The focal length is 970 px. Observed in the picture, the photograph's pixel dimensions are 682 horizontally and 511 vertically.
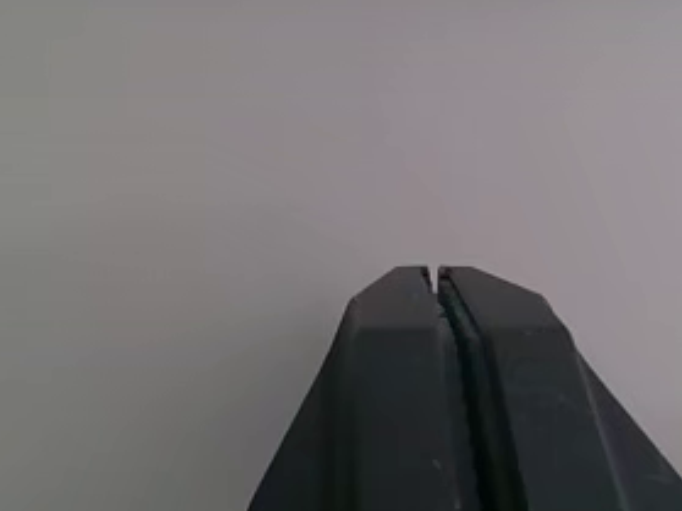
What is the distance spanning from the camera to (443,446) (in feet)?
0.21

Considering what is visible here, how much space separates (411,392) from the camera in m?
0.07

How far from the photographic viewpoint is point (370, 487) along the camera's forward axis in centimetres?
6.2

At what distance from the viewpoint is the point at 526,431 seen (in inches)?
2.57
